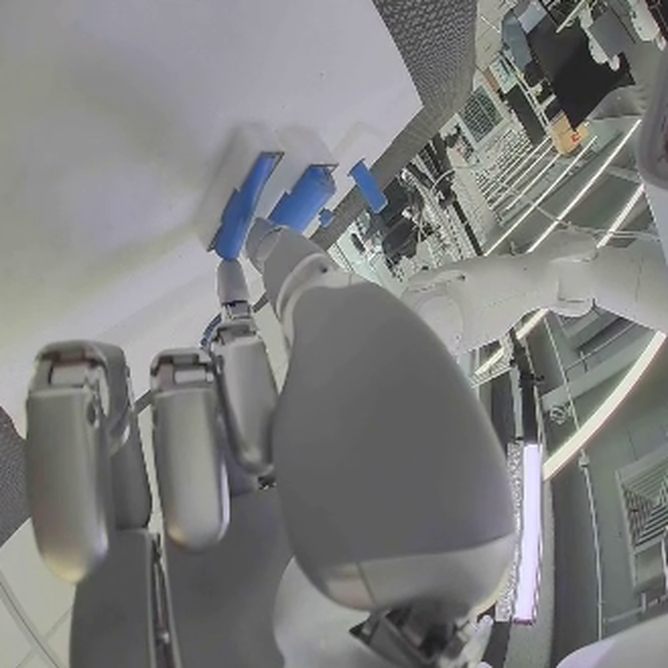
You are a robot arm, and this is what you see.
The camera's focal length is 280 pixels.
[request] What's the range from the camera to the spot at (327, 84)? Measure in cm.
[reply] 11.1 cm.
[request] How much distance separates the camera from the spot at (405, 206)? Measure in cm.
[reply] 156.2 cm.
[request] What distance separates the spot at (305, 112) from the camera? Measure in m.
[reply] 0.116 m.
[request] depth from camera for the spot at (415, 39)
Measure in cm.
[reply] 13.3 cm.
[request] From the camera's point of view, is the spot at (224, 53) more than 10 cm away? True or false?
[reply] False.
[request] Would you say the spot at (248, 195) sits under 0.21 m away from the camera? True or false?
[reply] True.
